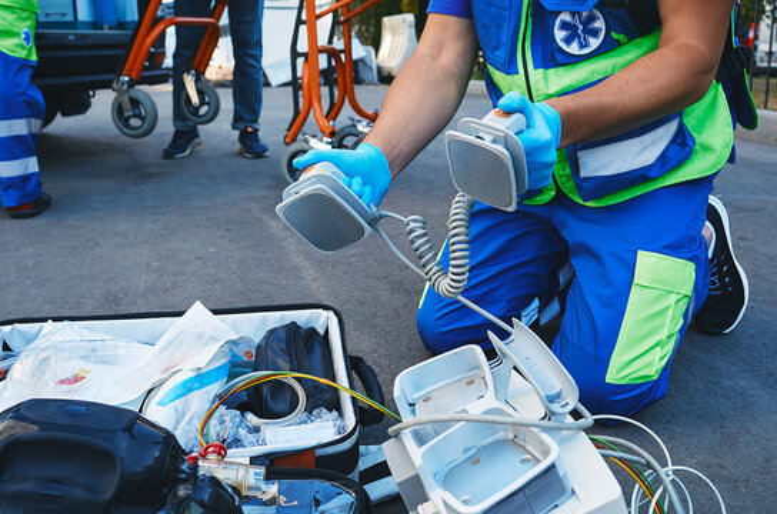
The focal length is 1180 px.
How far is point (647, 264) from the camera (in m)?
2.283
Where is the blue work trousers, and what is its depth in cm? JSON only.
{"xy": [602, 291], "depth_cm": 232.2}
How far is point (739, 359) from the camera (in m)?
2.580
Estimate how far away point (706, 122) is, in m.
2.343
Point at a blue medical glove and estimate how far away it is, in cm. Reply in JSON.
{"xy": [536, 136], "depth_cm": 178.3}
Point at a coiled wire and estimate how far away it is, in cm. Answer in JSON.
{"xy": [454, 243], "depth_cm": 181.9}
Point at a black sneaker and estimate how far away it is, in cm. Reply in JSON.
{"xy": [722, 279], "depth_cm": 269.7}
